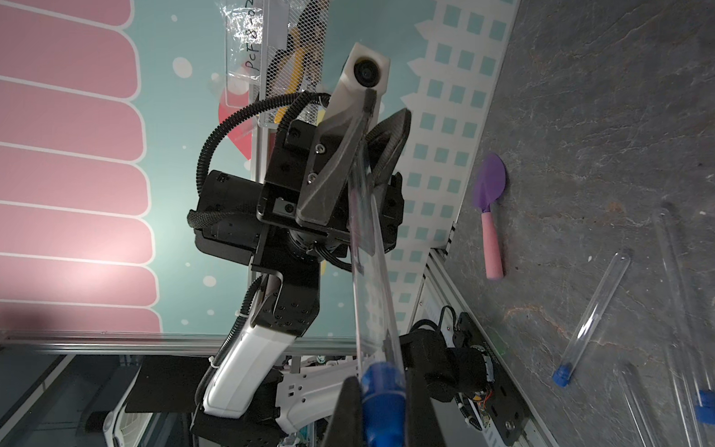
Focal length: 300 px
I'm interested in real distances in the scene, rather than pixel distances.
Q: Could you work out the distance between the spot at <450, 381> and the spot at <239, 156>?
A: About 540mm.
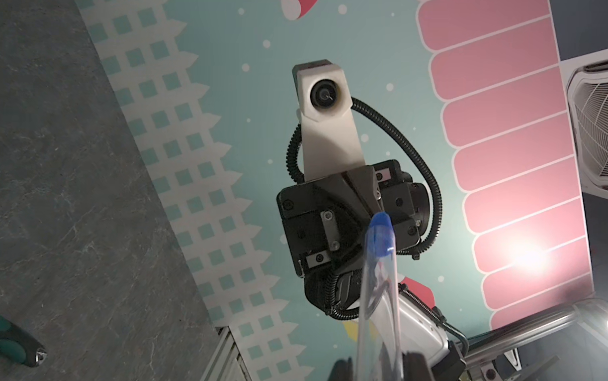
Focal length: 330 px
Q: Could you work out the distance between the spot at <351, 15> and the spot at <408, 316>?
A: About 592mm.
